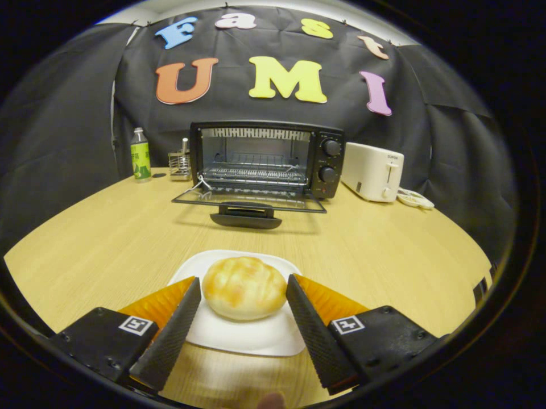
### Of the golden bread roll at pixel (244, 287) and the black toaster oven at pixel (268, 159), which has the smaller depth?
The golden bread roll.

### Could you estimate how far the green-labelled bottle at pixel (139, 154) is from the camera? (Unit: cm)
45.7 cm.

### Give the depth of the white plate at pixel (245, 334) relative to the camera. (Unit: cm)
11.8 cm.

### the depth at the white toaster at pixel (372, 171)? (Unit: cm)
44.1 cm.

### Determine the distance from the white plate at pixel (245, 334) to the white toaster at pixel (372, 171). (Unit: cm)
48.8 cm.

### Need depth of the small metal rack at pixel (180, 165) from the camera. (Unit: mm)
512 mm.

